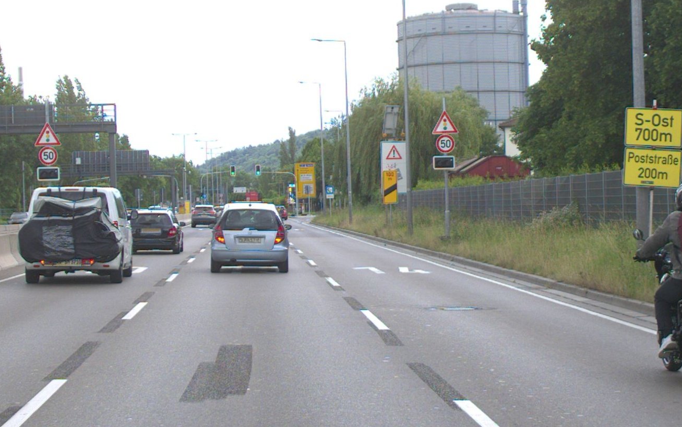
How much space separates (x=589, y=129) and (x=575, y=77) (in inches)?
128

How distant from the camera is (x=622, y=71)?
62750 mm

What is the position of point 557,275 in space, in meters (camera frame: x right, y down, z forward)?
(4.17, 1.19, 34.72)

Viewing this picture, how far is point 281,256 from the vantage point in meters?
39.3

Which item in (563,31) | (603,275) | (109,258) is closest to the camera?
(603,275)

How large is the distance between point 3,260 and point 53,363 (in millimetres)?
23154

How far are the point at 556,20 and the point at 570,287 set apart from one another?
35.0 meters

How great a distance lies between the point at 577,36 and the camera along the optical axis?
63.2 meters

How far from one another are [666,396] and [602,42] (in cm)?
4982

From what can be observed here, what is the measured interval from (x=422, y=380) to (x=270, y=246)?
2373cm

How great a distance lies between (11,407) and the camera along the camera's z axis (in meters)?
13.2

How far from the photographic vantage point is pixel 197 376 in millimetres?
16027

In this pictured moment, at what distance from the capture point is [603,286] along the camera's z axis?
97.7 feet

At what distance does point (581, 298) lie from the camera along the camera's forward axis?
29.2 meters

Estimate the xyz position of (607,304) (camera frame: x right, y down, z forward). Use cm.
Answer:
(405, 137, 2737)

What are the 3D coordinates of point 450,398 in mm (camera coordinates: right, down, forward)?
(866, 1453, 14246)

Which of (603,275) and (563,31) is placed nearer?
(603,275)

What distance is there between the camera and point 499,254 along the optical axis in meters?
45.0

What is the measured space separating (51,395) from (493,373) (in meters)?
4.25

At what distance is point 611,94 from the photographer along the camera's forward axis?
66003 millimetres

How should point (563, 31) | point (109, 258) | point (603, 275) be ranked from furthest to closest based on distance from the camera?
point (563, 31) → point (109, 258) → point (603, 275)

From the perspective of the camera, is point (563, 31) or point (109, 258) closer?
point (109, 258)
